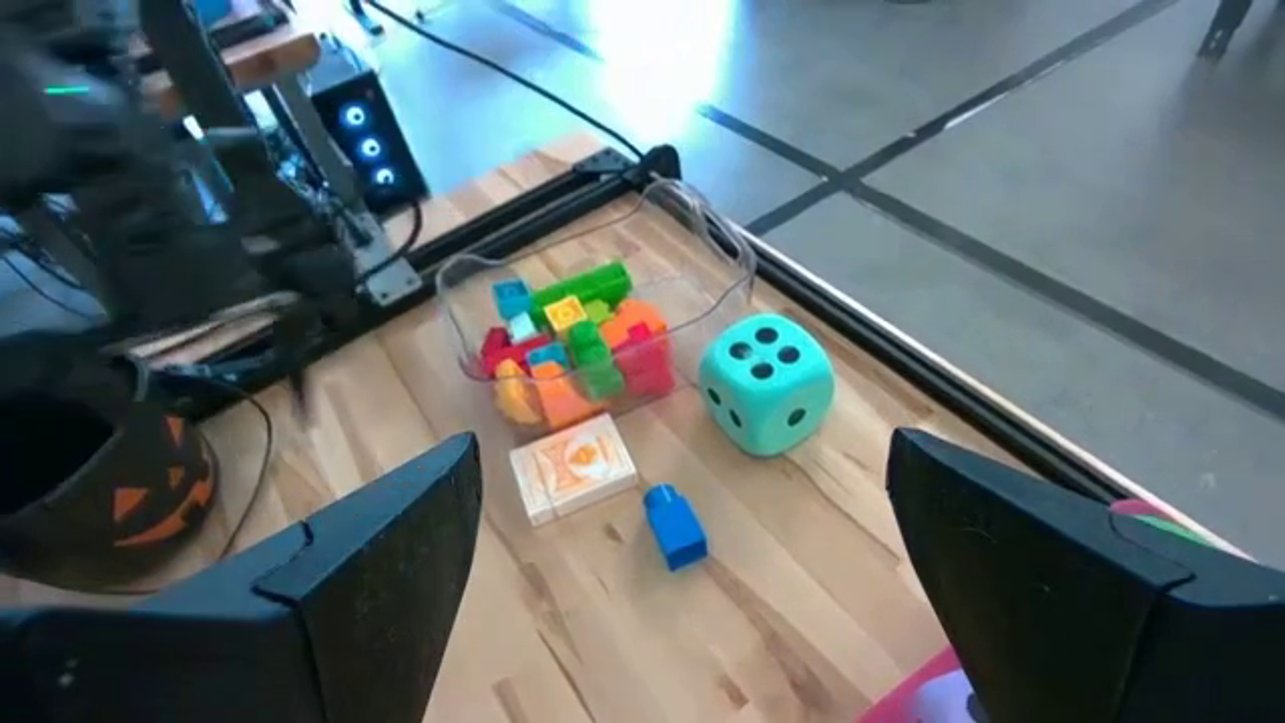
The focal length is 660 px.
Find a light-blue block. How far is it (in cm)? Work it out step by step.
Location: (765, 362)
Opposite edges: (720, 335), (814, 429)
Span in pixels = sqrt((814 - 720)**2 + (429 - 335)**2) = 133 px
Actual span ~ 10.5 cm
Distance from the camera = focal length * actual span / span in pixels = 660 * 10.5 / 133 = 52.1 cm
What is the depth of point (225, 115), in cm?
54.8
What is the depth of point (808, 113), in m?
2.55
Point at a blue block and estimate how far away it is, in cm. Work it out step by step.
Location: (671, 515)
Opposite edges: (658, 487), (691, 563)
Span in pixels = sqrt((691 - 658)**2 + (563 - 487)**2) = 83 px
Actual span ~ 5.9 cm
Distance from the camera = focal length * actual span / span in pixels = 660 * 5.9 / 83 = 46.9 cm
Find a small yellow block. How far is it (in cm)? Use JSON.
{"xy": [565, 312], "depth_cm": 60.4}
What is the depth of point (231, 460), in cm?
61.4
